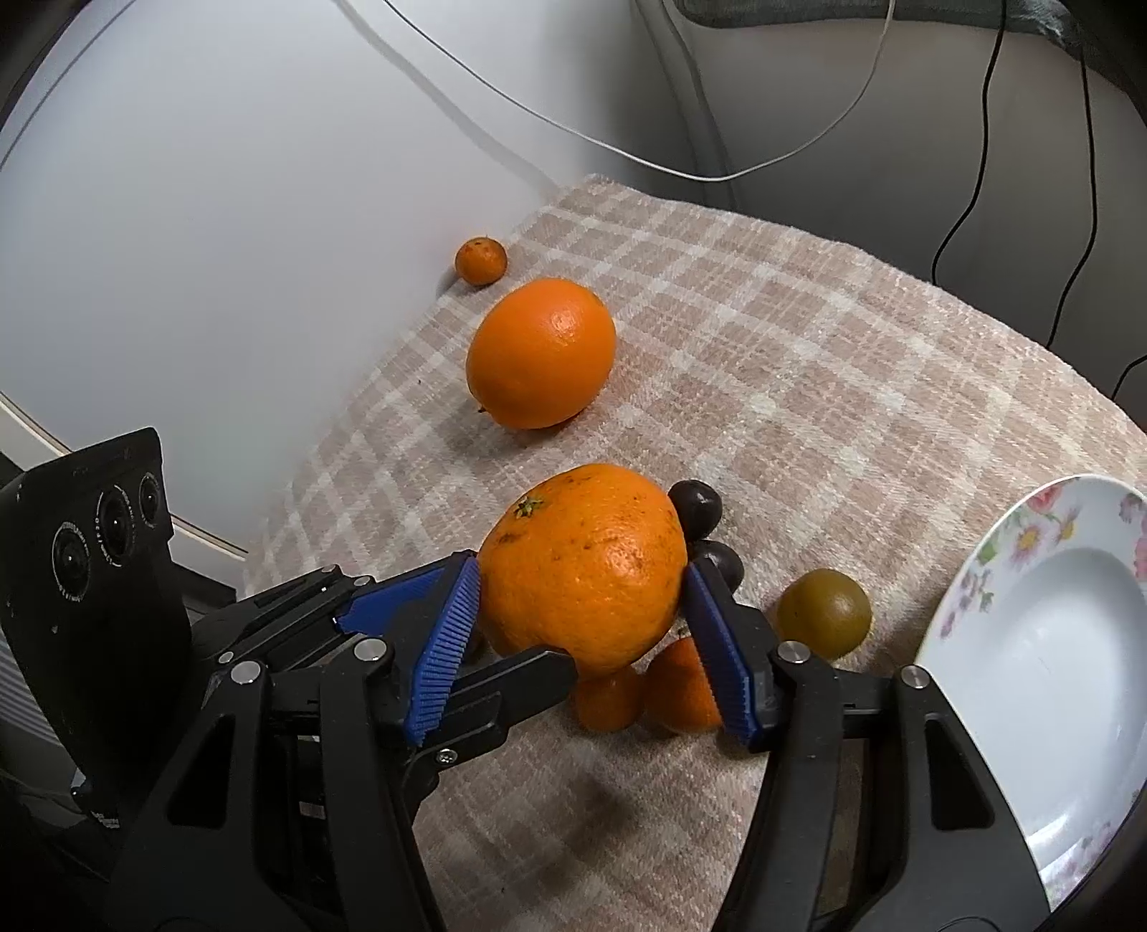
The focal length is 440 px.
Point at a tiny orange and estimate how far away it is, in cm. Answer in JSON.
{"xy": [479, 263], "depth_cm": 29.5}
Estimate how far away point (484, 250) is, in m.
0.294
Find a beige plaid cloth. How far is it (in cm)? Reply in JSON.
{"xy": [866, 422], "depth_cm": 15.9}
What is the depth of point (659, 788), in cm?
12.3
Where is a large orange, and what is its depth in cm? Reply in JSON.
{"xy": [539, 360], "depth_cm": 18.3}
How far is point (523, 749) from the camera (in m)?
0.147
